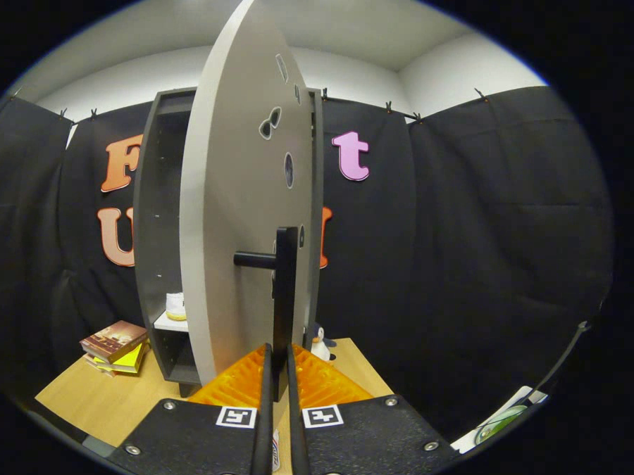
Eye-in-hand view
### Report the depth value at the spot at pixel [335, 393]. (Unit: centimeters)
7.6

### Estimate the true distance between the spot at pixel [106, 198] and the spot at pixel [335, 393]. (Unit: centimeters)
109.5

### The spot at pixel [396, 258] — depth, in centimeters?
94.8

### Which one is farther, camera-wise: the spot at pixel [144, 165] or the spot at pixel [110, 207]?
spot at pixel [110, 207]

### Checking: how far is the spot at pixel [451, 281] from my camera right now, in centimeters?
80.1

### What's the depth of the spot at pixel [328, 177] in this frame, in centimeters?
89.3

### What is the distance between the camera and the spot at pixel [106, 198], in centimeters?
65.9

